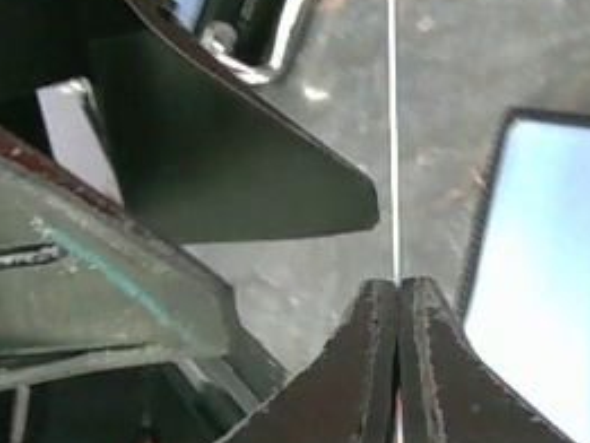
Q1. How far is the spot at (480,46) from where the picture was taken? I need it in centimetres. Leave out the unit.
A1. 35.5

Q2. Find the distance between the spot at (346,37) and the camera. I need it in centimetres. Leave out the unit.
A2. 44.9

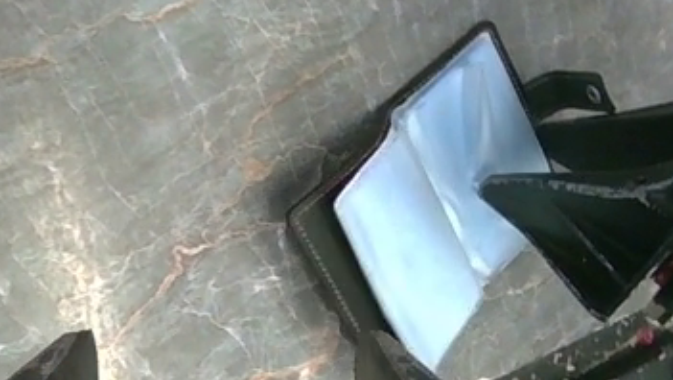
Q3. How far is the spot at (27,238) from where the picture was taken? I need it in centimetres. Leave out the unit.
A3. 28.1

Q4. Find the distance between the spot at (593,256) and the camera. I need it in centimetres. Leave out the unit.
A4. 36.5

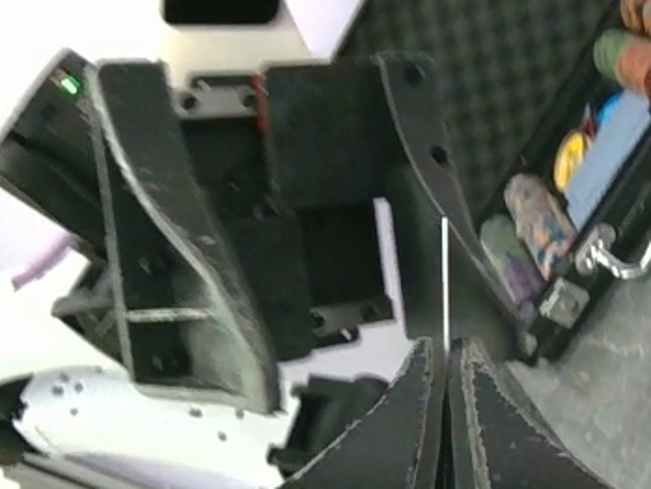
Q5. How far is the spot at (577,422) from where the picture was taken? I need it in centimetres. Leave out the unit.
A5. 49.6

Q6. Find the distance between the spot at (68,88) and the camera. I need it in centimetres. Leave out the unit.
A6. 32.8

